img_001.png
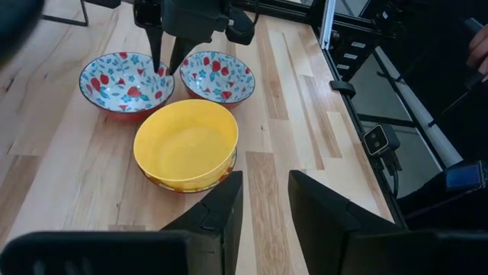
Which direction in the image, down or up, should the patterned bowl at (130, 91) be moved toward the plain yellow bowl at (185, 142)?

Down.

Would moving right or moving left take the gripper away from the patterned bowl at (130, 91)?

Right.

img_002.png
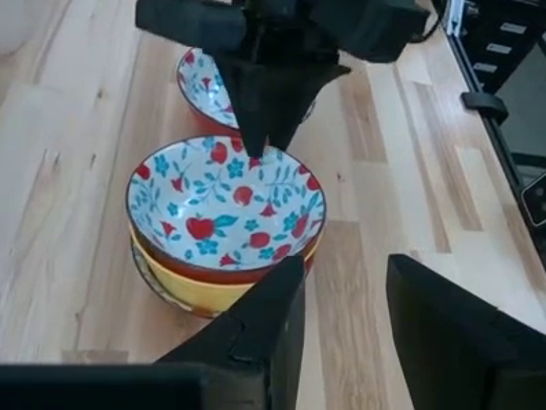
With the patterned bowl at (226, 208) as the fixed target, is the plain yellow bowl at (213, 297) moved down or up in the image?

Up.

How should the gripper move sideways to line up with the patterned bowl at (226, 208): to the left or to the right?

Left.

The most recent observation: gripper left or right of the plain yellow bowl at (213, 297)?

Right.

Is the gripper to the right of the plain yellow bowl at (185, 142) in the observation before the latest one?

Yes.

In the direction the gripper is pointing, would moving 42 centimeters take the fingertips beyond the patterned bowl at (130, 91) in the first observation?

Yes.

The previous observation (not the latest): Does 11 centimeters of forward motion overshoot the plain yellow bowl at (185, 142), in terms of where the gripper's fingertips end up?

No.

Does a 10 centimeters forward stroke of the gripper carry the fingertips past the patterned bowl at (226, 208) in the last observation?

No.

